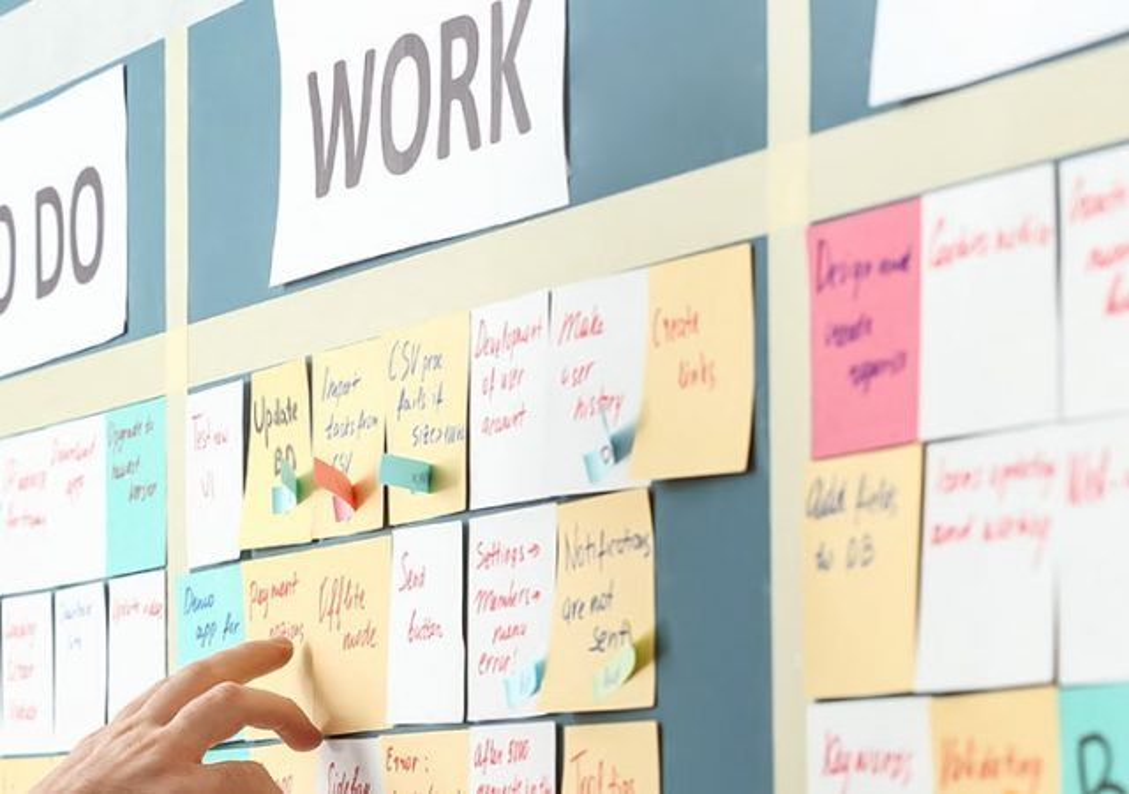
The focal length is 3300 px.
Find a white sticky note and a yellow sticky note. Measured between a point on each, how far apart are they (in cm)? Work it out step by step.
White sticky note: at (990, 306), depth ≈ 101.9 cm
Yellow sticky note: at (861, 572), depth ≈ 104.9 cm
Gap across the image ≈ 9.2 cm
Depth gap = 104.9 − 101.9 = 3.0 cm
Distance = √(gap across the image² + depth gap²) = √(9.2² + 3.0²) = 9.7 cm
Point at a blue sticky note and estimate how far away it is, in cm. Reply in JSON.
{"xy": [136, 487], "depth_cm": 137.6}
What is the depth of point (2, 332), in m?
1.49
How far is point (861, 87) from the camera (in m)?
1.06
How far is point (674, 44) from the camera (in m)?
1.14
